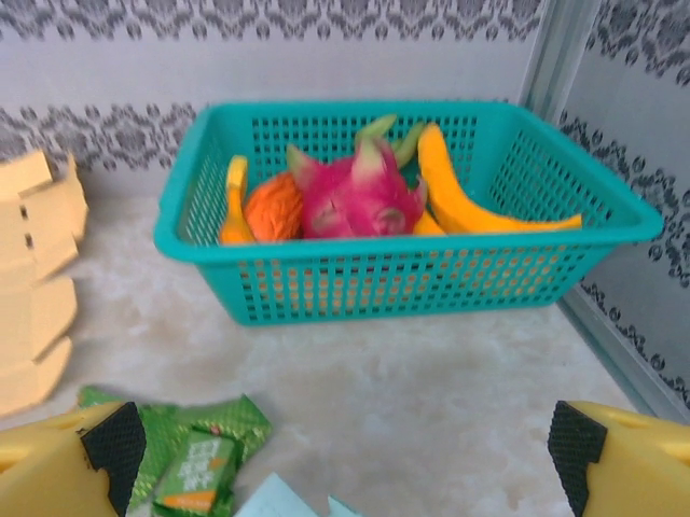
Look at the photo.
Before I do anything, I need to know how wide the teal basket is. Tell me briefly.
I'd estimate 34 cm.
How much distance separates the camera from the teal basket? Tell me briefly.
Its depth is about 44 cm.
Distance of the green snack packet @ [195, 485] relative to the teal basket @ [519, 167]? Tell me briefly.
Best guess: 41 cm.
